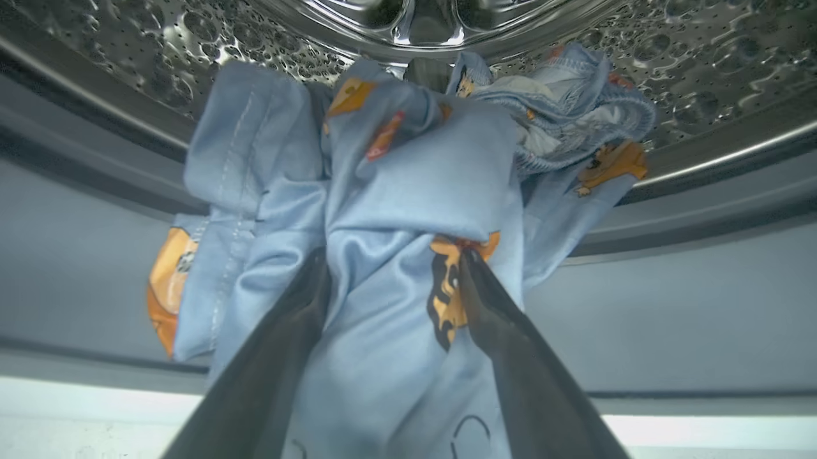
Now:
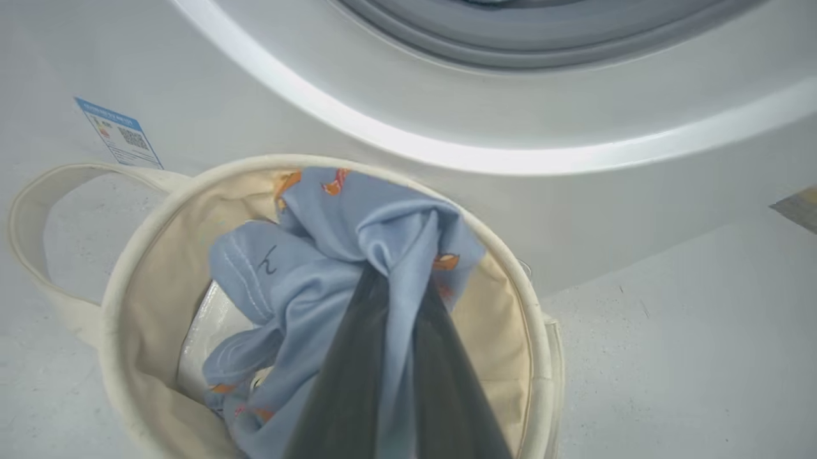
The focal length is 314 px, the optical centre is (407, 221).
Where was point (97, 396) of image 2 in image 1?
out of view
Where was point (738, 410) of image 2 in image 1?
out of view
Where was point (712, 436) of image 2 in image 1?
out of view
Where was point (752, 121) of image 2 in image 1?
out of view
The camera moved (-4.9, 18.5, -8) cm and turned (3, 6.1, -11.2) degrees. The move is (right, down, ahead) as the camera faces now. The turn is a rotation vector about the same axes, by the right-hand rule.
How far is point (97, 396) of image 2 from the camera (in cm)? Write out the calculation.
In image 1: out of view, so can't triangulate
Depth by eye: about 30.7 cm
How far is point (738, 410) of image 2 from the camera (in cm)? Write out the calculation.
In image 1: out of view, so can't triangulate
Depth by eye: about 61.6 cm
